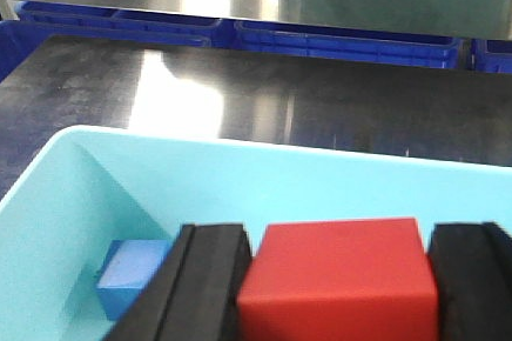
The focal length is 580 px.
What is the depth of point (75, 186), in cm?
35.3
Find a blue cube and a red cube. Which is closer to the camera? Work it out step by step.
Blue cube: pixel (133, 260), depth ~ 35.0 cm
Red cube: pixel (337, 300), depth ~ 9.2 cm
Depths: 9.2 < 35.0
Closer to the camera: red cube
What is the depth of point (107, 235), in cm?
38.2
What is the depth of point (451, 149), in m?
0.485
